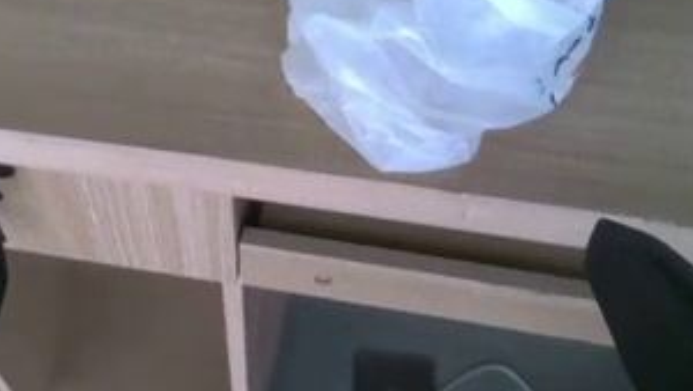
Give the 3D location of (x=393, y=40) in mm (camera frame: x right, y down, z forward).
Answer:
(17, -61, 323)

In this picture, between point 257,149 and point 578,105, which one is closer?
point 257,149

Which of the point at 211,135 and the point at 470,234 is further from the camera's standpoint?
the point at 470,234

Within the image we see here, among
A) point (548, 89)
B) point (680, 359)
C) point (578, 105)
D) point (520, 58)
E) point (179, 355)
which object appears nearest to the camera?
point (680, 359)

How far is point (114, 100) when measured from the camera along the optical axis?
0.382 meters

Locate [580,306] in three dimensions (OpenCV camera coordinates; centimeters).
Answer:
(13.4, 6.7, 46.8)

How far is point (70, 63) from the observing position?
1.302 ft

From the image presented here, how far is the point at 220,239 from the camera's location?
1.454 ft

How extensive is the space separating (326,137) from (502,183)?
85 mm

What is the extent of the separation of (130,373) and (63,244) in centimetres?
44.6

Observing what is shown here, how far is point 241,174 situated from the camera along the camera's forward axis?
371 millimetres

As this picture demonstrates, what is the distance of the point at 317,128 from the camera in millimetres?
384

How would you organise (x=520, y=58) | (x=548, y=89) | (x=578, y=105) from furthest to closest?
1. (x=578, y=105)
2. (x=548, y=89)
3. (x=520, y=58)

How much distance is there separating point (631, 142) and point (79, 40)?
0.288 metres

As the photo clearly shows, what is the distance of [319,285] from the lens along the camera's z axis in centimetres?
47.6

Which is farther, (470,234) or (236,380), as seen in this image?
(236,380)

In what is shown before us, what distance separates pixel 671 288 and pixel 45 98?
0.338 metres

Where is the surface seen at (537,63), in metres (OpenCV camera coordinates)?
(0.074, -0.051, 0.329)

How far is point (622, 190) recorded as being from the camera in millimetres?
381

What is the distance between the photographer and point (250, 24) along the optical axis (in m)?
0.428

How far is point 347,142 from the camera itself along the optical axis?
14.89 inches

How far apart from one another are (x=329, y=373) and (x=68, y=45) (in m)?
0.689

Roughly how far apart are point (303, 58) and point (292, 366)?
0.688 metres
